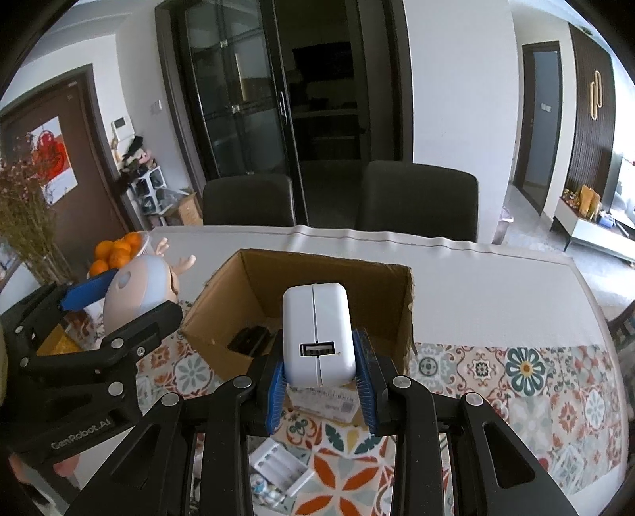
Between the white USB charger located at column 318, row 334 and the patterned tile cloth located at column 516, row 369, the more distant from the lens is the patterned tile cloth.
From the camera's viewpoint, the closer of the bench located at column 496, row 278 and pixel column 211, row 312 is pixel column 211, row 312.
Along the camera's viewing axis, pixel column 138, row 166 is 54.9in out.
Pixel column 202, row 409 sits 2.6in from the camera.
